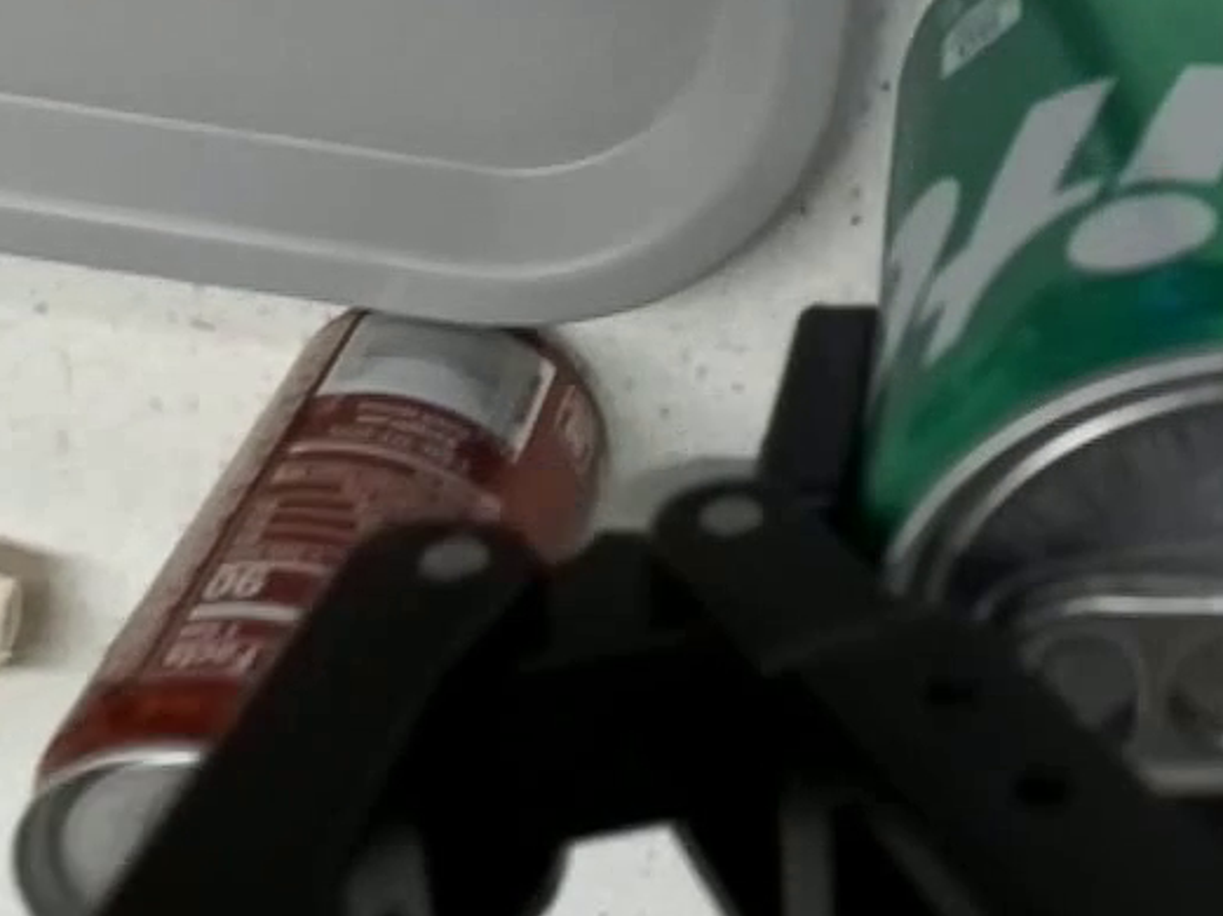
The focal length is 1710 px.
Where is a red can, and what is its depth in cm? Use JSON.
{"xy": [435, 428], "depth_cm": 25.9}
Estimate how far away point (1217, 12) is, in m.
0.159
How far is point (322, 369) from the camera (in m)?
0.273
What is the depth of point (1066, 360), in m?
0.123
